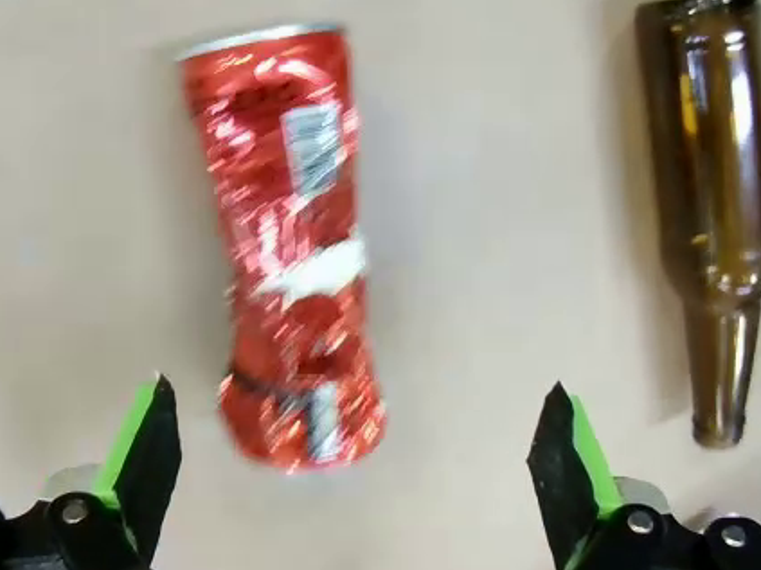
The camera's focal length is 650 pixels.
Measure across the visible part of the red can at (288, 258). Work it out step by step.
Physical size ≈ 12.7 cm
Opposite edges: (262, 32), (312, 466)
Apparent size = √((312 - 262)² + (466 - 32)²) = 437 px
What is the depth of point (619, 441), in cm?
27.4
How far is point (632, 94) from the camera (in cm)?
24.1
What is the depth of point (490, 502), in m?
0.27
